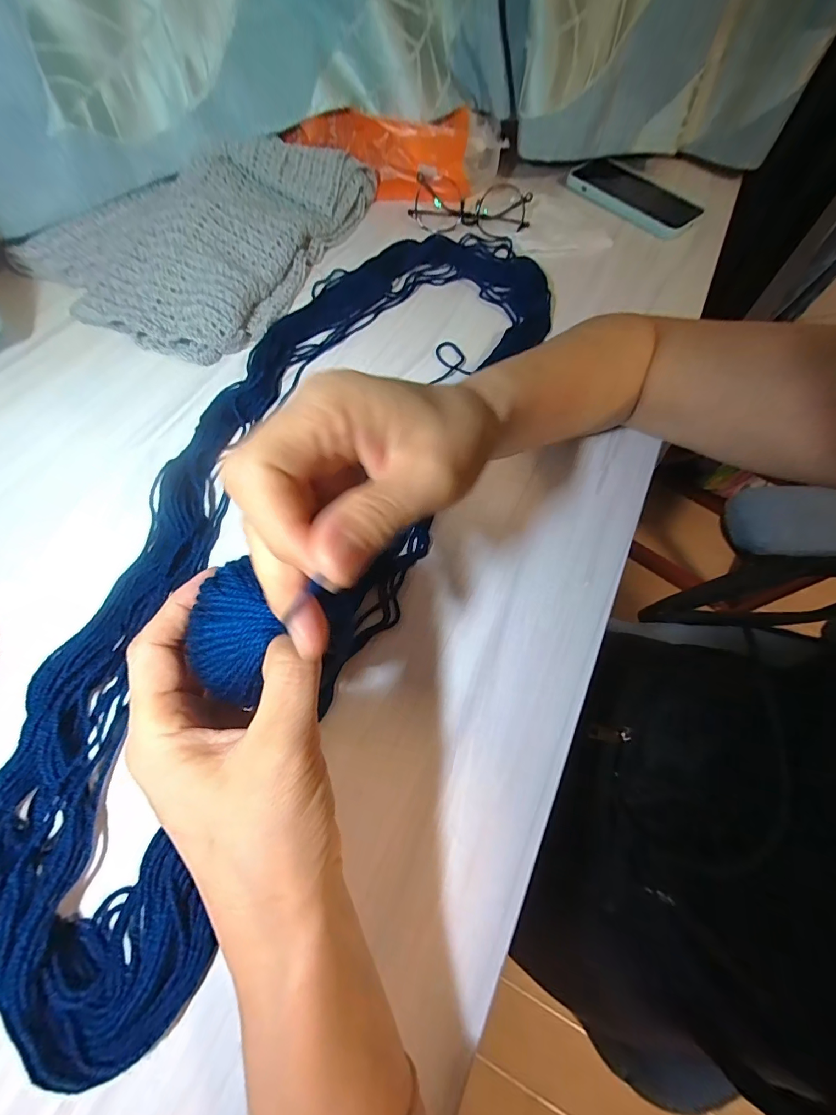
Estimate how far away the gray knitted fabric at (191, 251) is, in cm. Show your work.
Endpoints: (74, 317), (375, 177)
True size ≈ 32.2 cm
Apparent size = √((375 − 74)² + (317 − 177)²) = 332 px
Focal length ≈ 410 px
Depth = focal length × true size ÷ apparent size = 410 × 32.2 ÷ 332 = 39.8 cm
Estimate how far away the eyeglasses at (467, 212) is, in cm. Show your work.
Endpoints: (408, 209), (530, 223)
True size ≈ 13.7 cm
Apparent size = √((530 − 408)² + (223 − 209)²) = 123 px
Depth = focal length × true size ÷ apparent size = 410 × 13.7 ÷ 123 = 45.7 cm
